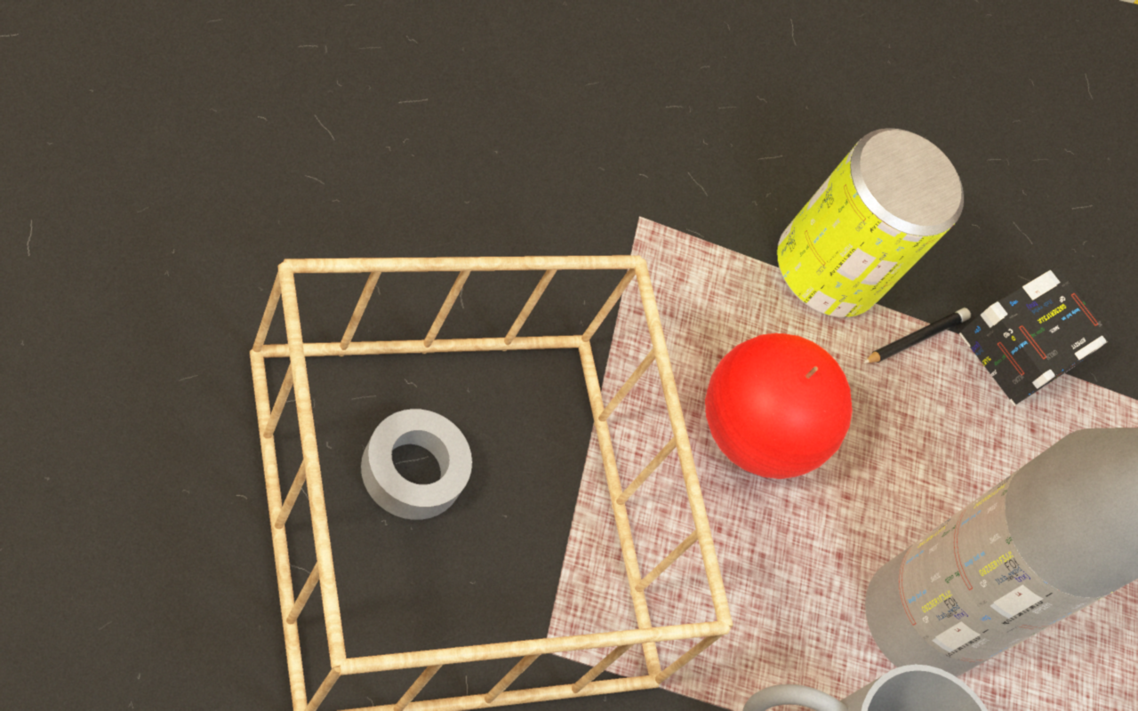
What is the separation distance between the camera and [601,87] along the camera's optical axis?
3.452ft

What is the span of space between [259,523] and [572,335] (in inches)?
8.76

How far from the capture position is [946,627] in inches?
34.34

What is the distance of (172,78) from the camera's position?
3.122ft

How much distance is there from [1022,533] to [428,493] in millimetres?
305

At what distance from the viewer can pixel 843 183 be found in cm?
94.9

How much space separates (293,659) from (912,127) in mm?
580

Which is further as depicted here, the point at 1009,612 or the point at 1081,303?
the point at 1081,303

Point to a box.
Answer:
(1035, 335)

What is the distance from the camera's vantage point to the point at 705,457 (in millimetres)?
948

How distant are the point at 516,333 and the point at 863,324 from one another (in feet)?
0.797

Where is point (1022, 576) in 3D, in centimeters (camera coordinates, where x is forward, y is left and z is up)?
(80.7, -22.6, -11.0)

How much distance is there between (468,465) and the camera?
0.876 meters

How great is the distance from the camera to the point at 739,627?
0.905m

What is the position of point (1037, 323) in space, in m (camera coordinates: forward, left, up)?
(1.024, -0.295, 0.020)

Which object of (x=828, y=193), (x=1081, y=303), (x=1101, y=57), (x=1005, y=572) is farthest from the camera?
(x=1101, y=57)

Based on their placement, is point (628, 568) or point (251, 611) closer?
point (251, 611)

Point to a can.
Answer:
(869, 222)

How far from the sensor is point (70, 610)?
79.5 cm
